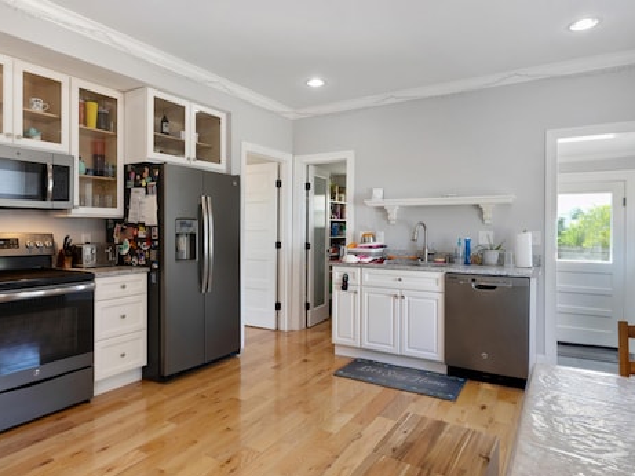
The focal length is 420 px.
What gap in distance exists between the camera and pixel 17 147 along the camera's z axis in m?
2.61

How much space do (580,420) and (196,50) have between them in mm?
3229

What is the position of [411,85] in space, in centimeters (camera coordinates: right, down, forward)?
(89, -146, 404)

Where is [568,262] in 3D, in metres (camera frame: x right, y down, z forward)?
(2.74, 0.26, 4.78)

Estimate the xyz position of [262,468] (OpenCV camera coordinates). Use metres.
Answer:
(-0.29, 1.18, 2.16)

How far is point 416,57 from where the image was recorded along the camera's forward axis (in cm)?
337

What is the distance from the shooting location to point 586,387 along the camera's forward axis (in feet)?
4.24

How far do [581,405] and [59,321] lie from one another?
2.80m

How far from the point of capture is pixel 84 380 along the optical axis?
9.15 ft

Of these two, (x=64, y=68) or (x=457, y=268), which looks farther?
(x=457, y=268)

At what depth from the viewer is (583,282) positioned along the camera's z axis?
4.73 meters

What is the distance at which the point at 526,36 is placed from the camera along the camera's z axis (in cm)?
302

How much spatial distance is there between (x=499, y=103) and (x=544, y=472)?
3.58 metres

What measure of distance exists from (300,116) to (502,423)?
356 centimetres

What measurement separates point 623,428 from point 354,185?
11.9ft

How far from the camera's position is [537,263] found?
143 inches

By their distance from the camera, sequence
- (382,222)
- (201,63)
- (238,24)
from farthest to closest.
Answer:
(382,222) → (201,63) → (238,24)

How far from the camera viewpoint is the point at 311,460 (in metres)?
2.26

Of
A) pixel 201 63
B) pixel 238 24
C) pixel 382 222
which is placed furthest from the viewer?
pixel 382 222

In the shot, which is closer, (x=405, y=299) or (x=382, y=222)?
(x=405, y=299)

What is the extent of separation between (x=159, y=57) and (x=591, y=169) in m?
4.62

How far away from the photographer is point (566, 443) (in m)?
0.97
